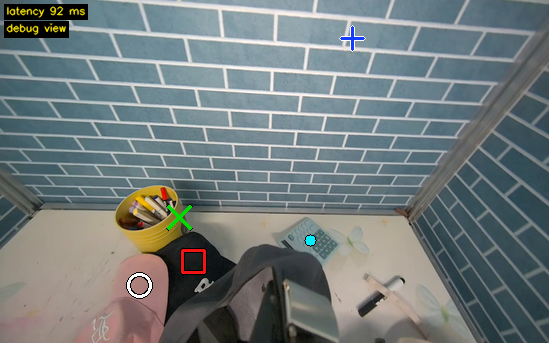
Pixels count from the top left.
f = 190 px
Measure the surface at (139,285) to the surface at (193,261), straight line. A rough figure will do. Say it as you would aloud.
four inches

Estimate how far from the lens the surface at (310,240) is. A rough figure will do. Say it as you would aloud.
twenty-one inches

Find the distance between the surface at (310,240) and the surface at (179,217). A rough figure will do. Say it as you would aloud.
thirteen inches

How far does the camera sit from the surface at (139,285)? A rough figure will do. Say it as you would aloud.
fourteen inches

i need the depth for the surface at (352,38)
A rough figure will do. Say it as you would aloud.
fourteen inches

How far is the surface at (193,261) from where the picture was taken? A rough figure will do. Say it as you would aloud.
sixteen inches

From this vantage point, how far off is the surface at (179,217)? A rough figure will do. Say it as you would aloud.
seventeen inches

